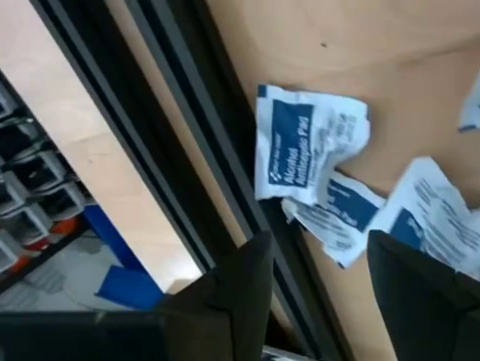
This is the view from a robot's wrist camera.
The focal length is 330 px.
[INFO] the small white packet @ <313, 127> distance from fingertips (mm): 46
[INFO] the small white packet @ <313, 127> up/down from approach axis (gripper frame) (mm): 33 up
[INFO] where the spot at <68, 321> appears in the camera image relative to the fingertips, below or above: below
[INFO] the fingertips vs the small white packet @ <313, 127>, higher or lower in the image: lower
